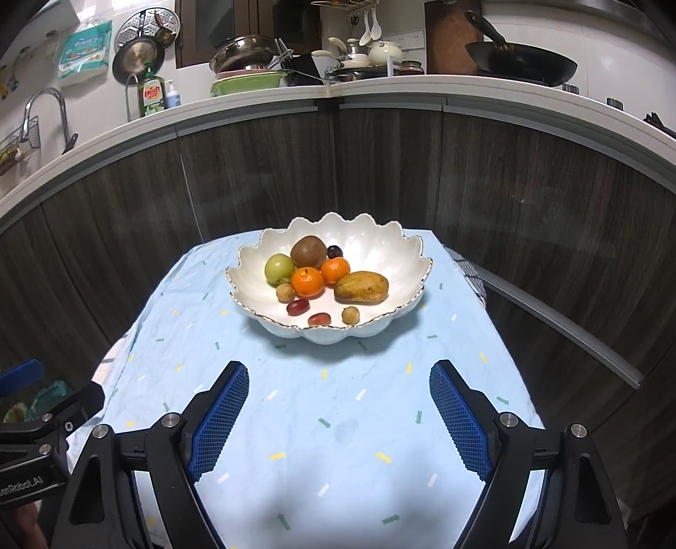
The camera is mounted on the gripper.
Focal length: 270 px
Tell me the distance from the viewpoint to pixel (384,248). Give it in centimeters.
It's 44.6 cm away.
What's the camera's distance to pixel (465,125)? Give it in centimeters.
Looks like 41.9 cm.
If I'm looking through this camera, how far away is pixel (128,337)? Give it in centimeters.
It's roughly 33.3 cm from the lens.
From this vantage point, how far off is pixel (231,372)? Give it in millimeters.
It's about 97 mm away.
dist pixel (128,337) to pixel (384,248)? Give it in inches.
Roughly 17.6 in in a straight line.
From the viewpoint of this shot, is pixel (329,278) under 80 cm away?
Yes
